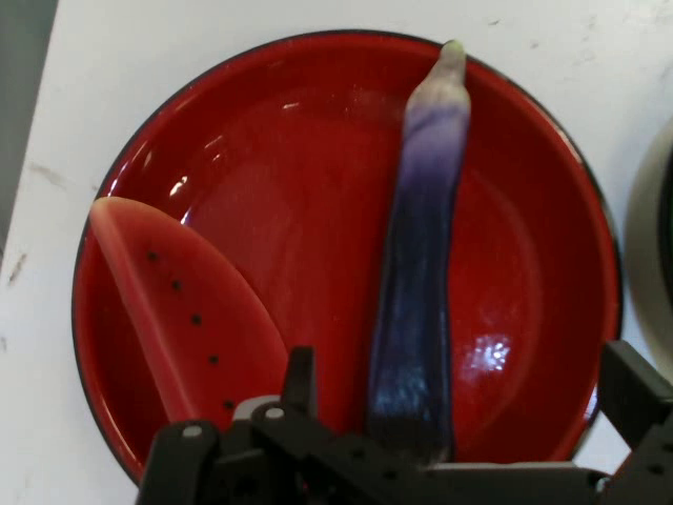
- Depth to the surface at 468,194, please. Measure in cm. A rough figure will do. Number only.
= 31
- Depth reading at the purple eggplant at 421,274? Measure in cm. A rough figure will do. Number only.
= 27
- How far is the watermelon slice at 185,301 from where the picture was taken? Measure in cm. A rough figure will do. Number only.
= 26
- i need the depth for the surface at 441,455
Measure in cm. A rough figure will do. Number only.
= 26
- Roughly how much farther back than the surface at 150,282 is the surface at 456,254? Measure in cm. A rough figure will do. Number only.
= 6
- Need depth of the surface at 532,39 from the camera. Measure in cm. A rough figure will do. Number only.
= 33
